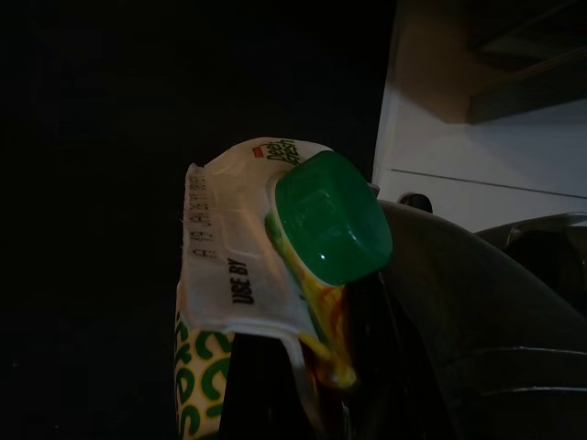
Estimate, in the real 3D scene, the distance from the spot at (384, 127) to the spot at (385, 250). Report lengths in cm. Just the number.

57.9

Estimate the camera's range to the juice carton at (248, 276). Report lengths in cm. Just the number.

6.5

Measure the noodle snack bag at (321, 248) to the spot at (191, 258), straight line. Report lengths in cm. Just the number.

not in frame

